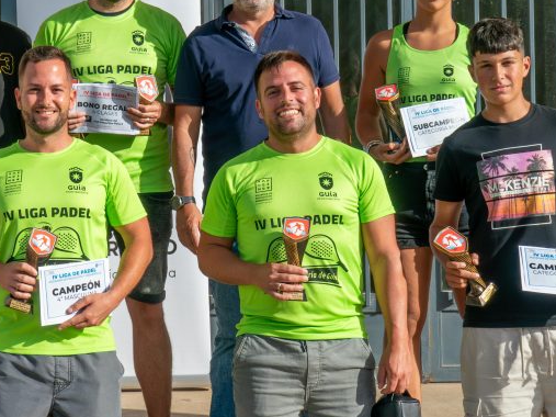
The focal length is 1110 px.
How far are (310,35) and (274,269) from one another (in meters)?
1.14

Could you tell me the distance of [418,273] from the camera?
4.52 meters

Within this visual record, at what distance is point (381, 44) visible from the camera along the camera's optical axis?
4437mm

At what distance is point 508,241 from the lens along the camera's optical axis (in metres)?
3.71

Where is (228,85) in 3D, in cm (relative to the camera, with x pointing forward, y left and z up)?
(411, 18, 46)

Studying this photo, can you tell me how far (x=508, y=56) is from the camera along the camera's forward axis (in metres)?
3.71

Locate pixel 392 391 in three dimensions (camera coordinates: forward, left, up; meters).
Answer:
(3.58, -0.36, -0.58)

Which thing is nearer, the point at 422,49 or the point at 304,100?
the point at 304,100

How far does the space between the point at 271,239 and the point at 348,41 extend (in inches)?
119

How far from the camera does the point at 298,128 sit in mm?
3593

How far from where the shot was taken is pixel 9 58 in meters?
4.24

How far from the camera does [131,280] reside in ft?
11.9

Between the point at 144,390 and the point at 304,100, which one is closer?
the point at 304,100

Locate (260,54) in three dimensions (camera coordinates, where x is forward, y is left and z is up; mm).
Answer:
(4160, 66, 578)

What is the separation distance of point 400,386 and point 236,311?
2.75 feet

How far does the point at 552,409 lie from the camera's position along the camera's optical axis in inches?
145

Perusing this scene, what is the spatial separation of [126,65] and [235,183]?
2.78 ft

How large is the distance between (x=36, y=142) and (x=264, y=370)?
3.46 feet

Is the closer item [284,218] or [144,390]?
[284,218]

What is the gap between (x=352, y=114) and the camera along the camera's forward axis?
643cm

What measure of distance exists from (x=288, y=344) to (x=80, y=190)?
0.83 metres
